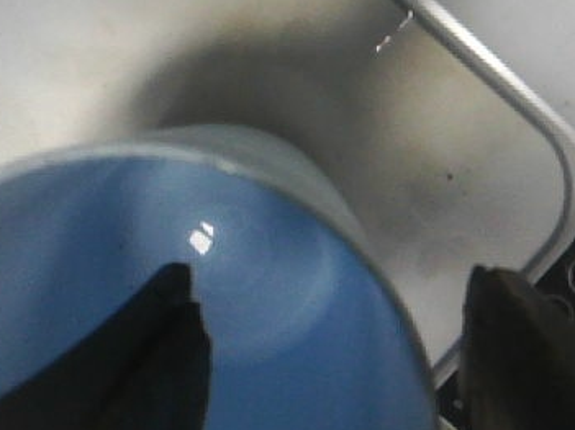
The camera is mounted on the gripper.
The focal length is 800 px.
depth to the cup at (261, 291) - 19 cm.
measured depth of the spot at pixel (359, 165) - 18 cm.
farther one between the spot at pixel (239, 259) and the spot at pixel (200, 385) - The spot at pixel (239, 259).
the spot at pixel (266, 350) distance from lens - 19 cm.
